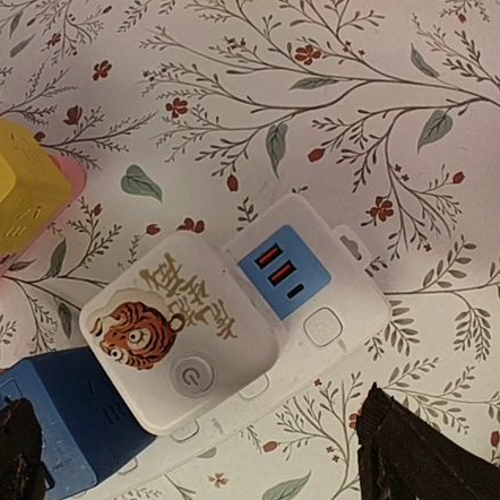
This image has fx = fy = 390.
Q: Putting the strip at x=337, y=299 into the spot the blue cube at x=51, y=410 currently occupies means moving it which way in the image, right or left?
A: left
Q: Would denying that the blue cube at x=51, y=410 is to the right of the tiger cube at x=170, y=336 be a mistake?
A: no
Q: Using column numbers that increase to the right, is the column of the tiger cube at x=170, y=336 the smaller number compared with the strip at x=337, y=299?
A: yes
